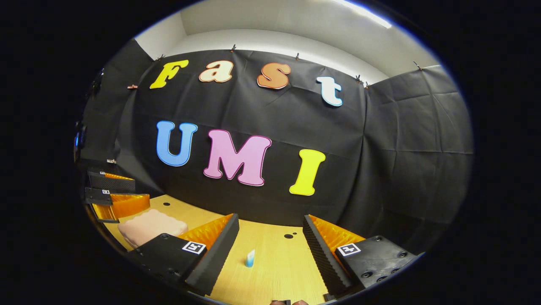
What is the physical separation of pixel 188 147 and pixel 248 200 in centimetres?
51.7

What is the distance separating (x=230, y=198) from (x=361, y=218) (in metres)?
0.88

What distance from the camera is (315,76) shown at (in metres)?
0.74

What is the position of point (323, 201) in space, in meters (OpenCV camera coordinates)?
(0.338, 0.338, 0.798)

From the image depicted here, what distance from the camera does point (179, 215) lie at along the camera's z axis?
643 mm

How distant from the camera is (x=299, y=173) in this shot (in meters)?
0.76

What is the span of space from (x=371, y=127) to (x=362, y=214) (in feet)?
2.20

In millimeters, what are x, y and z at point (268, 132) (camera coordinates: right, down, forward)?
(-19, -148, 728)

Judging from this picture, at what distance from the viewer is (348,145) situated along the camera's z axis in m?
0.77

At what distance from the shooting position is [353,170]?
785 mm

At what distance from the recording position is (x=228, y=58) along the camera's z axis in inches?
26.28

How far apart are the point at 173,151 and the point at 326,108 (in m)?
1.00

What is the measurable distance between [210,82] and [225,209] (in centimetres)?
93.8

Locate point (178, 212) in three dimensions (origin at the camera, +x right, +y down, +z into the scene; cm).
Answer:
(-62.0, 42.6, 66.6)

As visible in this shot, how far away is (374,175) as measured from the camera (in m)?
0.68

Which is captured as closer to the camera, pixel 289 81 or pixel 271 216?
pixel 289 81

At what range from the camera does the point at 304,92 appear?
0.72 metres

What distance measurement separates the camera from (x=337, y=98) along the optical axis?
74.0 centimetres

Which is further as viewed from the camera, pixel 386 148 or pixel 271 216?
pixel 271 216

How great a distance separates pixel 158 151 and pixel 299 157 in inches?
36.25
